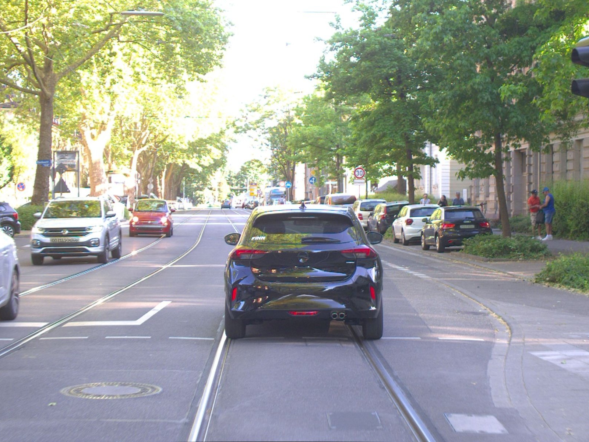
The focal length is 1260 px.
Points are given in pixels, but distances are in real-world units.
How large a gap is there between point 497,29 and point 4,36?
114 ft

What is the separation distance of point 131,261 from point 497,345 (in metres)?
16.0

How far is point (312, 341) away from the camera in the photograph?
516 inches

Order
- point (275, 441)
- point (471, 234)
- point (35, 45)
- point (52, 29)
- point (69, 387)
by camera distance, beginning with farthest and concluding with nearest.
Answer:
1. point (52, 29)
2. point (35, 45)
3. point (471, 234)
4. point (69, 387)
5. point (275, 441)

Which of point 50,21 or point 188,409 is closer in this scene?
point 188,409

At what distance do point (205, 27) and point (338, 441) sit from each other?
155 ft

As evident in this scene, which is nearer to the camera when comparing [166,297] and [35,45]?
[166,297]

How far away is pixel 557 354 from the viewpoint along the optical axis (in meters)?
12.7

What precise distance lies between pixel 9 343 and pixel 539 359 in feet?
17.6

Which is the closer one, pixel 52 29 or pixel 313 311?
pixel 313 311

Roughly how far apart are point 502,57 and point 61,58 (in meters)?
31.3

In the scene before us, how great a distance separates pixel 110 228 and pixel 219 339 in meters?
16.2

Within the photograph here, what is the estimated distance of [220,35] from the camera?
5370 centimetres

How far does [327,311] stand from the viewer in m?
12.6

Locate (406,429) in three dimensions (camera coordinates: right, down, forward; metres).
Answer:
(0.75, 1.38, 8.39)

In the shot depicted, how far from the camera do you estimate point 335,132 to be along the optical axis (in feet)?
256

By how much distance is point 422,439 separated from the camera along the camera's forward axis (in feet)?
26.3

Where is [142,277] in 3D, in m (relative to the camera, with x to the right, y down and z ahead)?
(-2.80, 1.03, 23.17)

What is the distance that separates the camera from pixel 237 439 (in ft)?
25.9

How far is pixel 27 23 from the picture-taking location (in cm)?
5492

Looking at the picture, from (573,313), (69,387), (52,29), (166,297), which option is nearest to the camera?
(69,387)

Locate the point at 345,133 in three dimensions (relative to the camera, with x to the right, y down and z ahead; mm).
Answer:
(3213, -5465, 79027)

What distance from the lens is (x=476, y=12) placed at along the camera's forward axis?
31.7 m
